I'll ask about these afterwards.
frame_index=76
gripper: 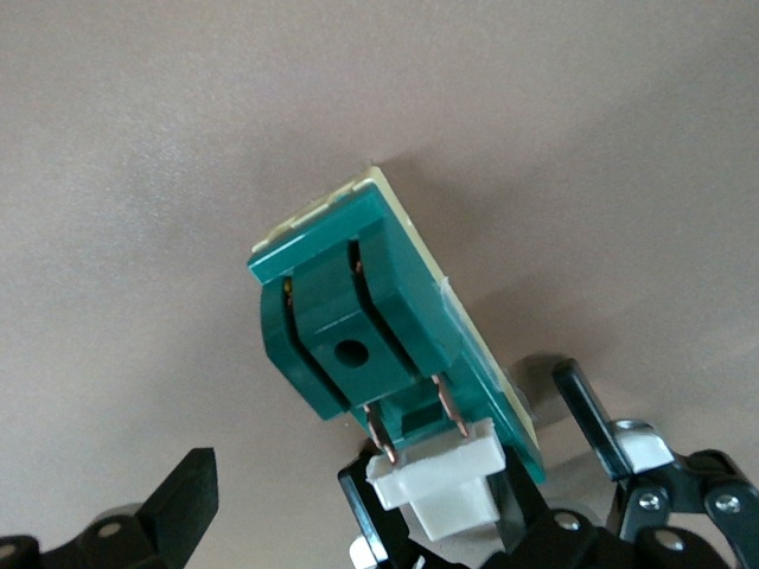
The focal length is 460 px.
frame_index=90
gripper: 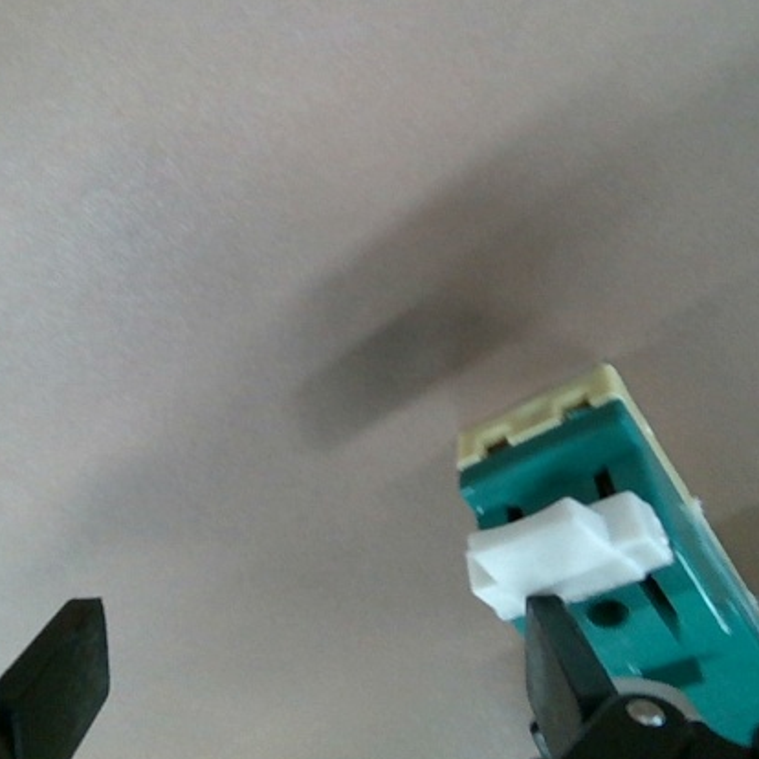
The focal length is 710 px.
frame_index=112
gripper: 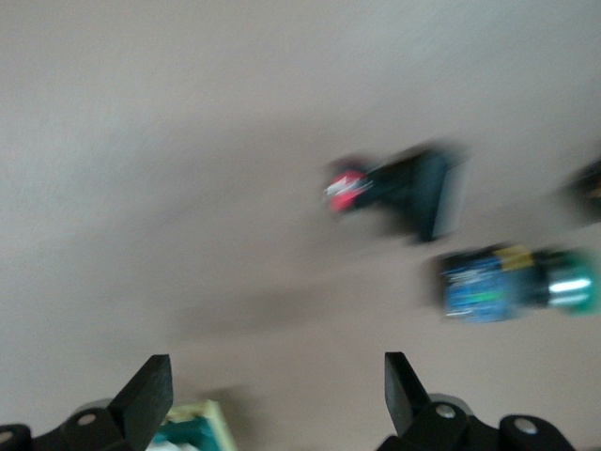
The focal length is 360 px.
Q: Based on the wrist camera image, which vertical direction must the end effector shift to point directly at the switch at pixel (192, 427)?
down
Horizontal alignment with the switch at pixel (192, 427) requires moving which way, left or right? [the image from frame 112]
left
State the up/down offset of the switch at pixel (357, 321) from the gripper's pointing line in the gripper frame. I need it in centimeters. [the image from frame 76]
5.7 centimeters up
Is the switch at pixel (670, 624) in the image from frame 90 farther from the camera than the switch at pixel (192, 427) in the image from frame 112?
no
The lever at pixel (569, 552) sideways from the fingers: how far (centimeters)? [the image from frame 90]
5.2 centimeters to the right
